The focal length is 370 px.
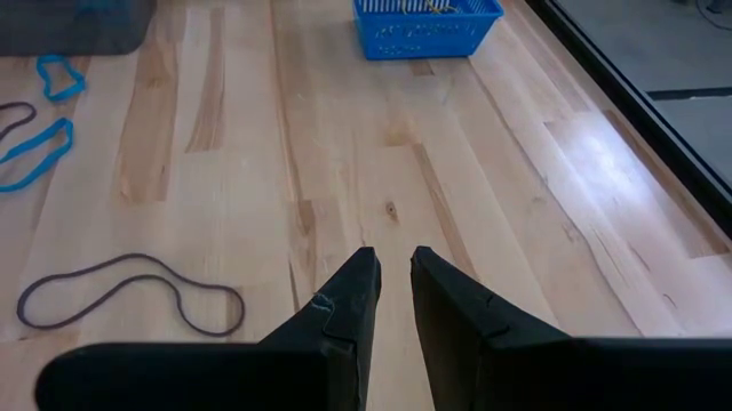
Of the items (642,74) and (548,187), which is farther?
(642,74)

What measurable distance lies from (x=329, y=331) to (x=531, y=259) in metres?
0.258

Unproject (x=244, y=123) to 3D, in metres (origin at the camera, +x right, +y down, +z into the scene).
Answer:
(-0.109, -0.072, 0.339)

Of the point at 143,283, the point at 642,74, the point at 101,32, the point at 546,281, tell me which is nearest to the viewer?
the point at 143,283

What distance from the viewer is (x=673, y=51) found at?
2018mm

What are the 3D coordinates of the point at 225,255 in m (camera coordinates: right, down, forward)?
(-0.098, 0.037, 0.265)

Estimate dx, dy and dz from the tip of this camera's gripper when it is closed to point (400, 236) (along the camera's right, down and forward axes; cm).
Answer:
(1.7, 0.8, 17.5)

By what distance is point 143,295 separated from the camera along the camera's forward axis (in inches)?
9.57

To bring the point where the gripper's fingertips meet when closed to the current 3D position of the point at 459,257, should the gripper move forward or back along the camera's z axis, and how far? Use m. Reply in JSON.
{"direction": "forward", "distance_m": 0.169}

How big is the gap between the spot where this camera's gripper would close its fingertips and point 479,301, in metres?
0.039

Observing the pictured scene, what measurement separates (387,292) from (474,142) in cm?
17.4

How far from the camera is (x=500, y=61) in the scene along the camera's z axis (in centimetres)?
42.8

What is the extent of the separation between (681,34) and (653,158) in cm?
253.8

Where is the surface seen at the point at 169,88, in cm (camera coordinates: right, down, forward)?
(-18.8, -11.1, 35.8)

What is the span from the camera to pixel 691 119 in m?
1.686

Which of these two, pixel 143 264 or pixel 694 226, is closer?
pixel 143 264

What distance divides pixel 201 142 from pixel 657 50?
100.39 inches

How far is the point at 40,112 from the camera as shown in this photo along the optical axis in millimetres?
327

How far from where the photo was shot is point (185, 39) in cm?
40.6

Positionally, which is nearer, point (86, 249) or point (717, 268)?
point (86, 249)

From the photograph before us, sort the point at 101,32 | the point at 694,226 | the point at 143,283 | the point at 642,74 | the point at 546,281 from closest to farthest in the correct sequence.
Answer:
the point at 143,283 → the point at 546,281 → the point at 694,226 → the point at 101,32 → the point at 642,74

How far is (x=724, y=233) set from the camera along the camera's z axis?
310 mm

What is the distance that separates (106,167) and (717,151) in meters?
2.153

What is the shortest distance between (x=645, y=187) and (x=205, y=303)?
37.8 centimetres

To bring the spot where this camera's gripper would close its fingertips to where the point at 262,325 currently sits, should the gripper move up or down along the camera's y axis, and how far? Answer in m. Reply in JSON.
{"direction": "down", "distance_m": 0.061}

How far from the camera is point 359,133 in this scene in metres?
0.344

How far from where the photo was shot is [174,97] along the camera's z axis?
0.352m
